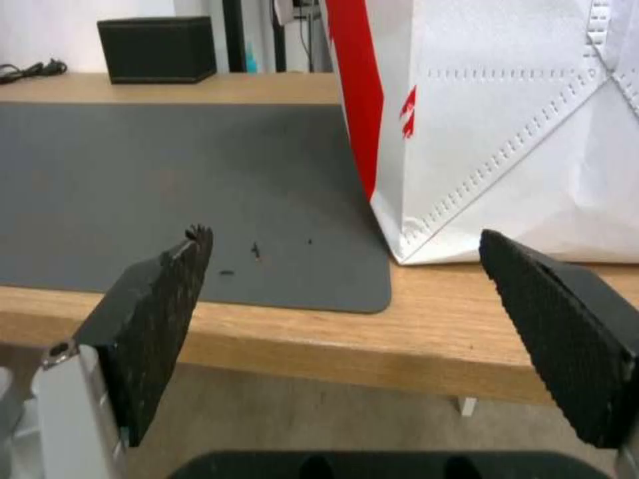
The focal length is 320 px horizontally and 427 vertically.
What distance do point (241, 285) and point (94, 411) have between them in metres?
0.184

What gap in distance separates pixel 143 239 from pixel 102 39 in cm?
61.1

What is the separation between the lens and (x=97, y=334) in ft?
0.255

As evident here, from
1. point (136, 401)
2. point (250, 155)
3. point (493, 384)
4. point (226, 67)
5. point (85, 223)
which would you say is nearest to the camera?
point (136, 401)

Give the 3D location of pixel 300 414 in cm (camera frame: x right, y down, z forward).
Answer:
(-7.0, 45.6, 111.7)

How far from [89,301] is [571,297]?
286mm

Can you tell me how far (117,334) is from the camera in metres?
0.077

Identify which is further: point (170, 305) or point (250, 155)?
point (250, 155)

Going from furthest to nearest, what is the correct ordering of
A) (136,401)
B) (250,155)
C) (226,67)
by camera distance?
(226,67) > (250,155) > (136,401)

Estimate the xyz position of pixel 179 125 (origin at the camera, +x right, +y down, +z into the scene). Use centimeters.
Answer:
(-22.2, -13.4, 50.5)

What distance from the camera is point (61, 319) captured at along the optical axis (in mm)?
238

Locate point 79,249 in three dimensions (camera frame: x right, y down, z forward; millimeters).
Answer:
(-211, 7, 280)

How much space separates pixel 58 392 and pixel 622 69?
284 mm

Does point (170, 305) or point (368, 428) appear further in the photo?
point (368, 428)

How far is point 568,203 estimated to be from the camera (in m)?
0.224

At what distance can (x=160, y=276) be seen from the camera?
96 millimetres

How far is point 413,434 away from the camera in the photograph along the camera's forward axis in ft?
3.452

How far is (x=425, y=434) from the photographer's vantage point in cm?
105.0

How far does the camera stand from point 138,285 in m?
0.092

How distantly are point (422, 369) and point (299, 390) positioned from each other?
1035 millimetres

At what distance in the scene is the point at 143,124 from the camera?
0.509 meters

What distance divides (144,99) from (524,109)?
650 millimetres

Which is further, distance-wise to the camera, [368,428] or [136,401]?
[368,428]
